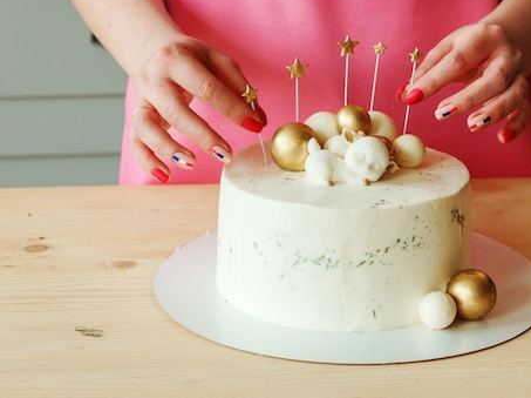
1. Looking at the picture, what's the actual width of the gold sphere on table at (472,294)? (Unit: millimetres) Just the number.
35
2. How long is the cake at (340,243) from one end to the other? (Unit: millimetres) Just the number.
177
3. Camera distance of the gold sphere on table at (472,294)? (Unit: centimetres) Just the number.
111.8
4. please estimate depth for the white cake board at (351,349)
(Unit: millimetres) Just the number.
1086
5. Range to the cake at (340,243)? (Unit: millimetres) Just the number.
1105
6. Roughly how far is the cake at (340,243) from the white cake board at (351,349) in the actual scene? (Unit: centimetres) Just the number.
7.4
